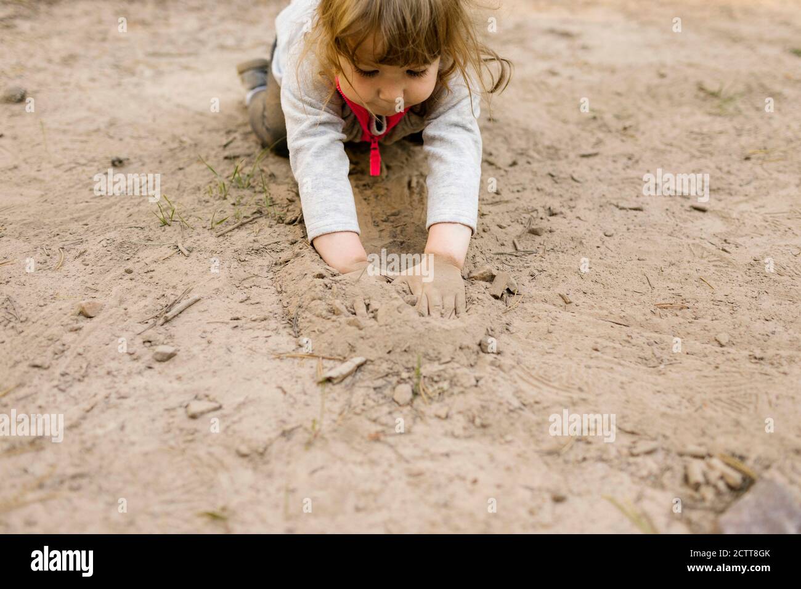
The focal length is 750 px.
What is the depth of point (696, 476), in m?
0.638
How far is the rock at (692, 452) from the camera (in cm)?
65.7
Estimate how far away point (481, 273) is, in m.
0.852
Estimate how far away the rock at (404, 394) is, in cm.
70.8
